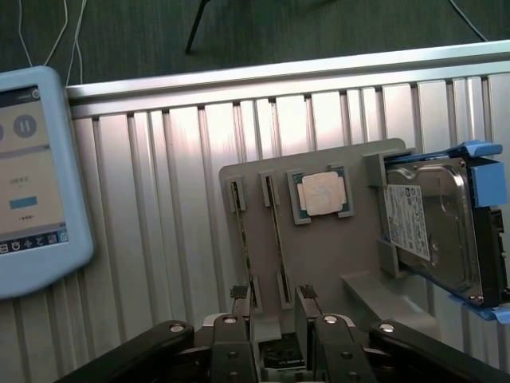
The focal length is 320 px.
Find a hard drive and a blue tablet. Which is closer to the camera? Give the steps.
Hard drive: pixel (429, 231), depth ≈ 24.5 cm
Blue tablet: pixel (33, 183), depth ≈ 32.3 cm
Compare the depths: 24.5 < 32.3
Closer: hard drive
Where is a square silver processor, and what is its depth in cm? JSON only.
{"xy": [322, 195], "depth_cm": 33.2}
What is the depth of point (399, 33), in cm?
116.7
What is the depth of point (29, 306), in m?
0.36
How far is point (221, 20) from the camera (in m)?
1.15
